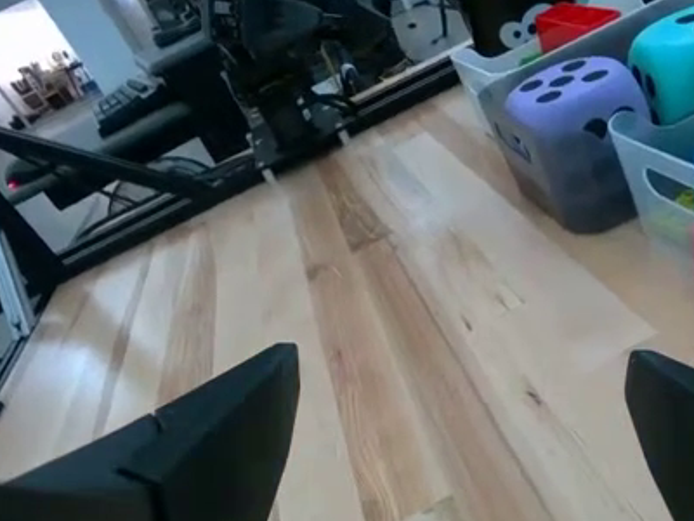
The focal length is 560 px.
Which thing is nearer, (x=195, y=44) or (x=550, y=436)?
(x=550, y=436)

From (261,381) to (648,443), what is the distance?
0.067 m

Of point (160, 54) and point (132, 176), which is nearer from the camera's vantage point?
point (132, 176)

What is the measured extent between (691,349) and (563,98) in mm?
176

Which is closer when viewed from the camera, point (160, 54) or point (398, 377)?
point (398, 377)

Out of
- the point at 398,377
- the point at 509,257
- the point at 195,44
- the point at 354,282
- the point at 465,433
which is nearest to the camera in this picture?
the point at 465,433

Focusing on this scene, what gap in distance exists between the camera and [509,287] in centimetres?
35.7

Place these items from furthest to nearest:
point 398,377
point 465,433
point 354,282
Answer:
point 354,282 > point 398,377 > point 465,433

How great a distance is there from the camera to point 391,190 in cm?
55.5

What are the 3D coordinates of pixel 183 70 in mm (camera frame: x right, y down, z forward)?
(-294, -346, 1075)

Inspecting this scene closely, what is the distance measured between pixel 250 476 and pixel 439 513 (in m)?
0.195

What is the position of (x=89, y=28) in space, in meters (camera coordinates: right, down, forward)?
(-1.552, -1.410, 3.650)

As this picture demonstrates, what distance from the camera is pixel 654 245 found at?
0.321m

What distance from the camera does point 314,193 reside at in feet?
2.074

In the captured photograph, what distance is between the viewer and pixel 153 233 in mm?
760

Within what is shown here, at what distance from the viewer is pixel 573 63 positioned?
38.8 cm

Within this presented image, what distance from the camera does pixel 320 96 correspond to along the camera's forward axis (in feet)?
2.412

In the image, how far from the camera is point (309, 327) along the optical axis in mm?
424

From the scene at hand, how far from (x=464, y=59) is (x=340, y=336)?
0.320 meters

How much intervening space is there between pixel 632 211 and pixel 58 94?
4.135 m

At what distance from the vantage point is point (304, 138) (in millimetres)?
735

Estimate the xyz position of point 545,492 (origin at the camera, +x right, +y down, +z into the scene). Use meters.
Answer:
(0.087, 0.101, 0.235)

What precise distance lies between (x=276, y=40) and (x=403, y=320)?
0.861 feet
